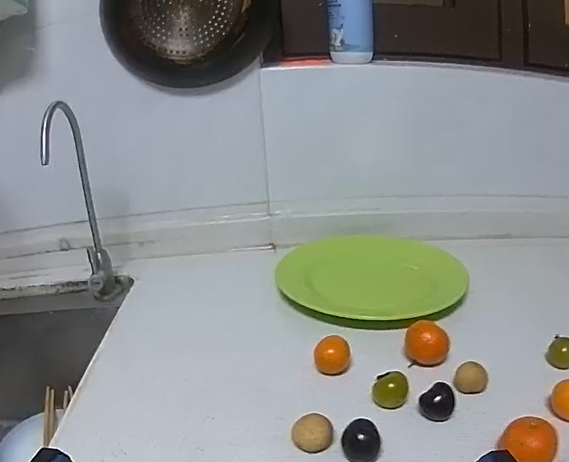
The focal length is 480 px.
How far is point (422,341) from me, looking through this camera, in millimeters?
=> 382 millimeters
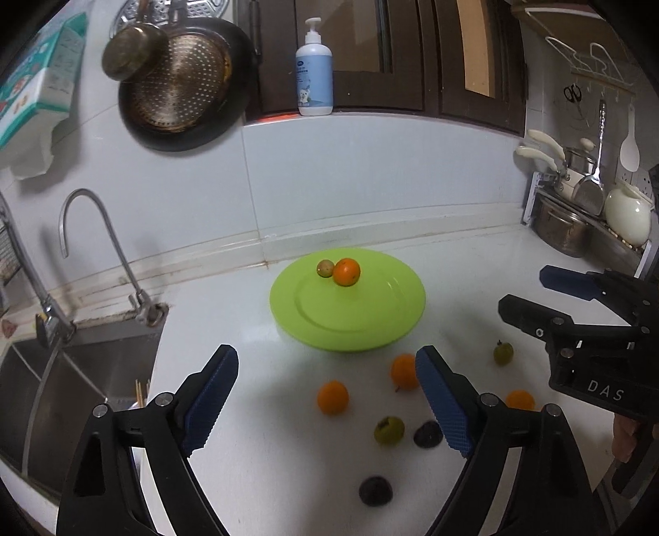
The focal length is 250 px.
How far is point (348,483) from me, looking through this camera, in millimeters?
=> 169 millimeters
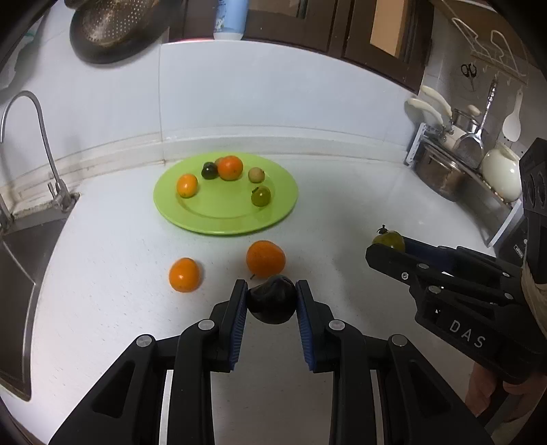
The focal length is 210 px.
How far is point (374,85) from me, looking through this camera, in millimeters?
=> 382 millimeters
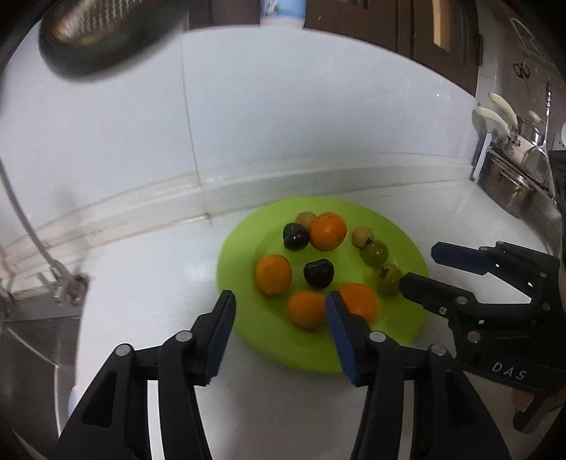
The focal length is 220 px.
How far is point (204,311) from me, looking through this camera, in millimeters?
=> 186 millimeters
